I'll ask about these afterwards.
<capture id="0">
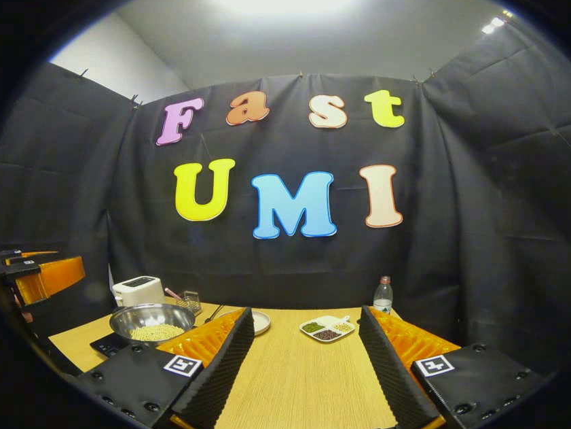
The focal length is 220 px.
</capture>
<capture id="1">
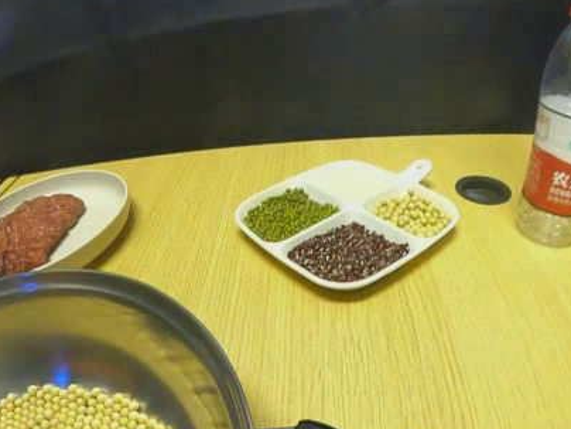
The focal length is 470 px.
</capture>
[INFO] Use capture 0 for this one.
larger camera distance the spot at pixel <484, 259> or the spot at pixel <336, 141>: the spot at pixel <336, 141>
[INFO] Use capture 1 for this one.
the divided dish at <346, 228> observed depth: 37 cm
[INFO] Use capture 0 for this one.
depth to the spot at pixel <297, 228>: 93 cm
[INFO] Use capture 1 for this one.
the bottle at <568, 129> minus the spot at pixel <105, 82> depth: -29 cm
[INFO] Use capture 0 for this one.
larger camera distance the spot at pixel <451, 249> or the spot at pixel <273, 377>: the spot at pixel <451, 249>
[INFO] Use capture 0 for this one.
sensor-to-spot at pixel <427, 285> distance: 75 cm
